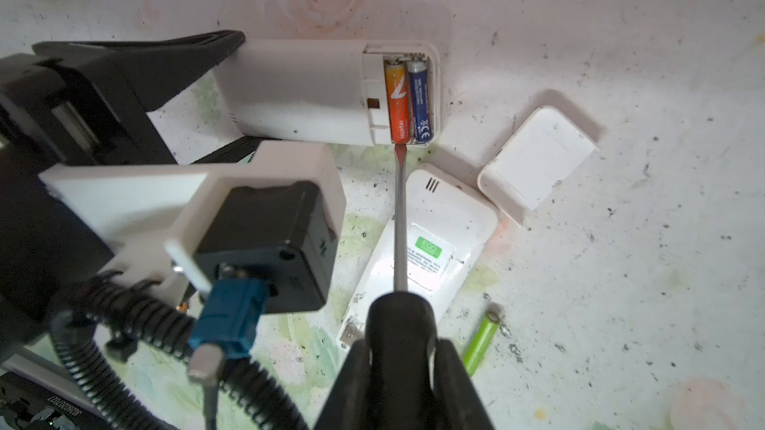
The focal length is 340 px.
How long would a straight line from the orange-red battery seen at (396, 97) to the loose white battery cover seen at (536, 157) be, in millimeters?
Around 82 mm
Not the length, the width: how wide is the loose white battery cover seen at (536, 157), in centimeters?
Around 3.4 cm
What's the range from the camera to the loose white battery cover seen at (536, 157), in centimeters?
Around 18.1 cm
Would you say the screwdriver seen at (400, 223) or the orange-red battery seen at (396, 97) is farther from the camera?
The orange-red battery
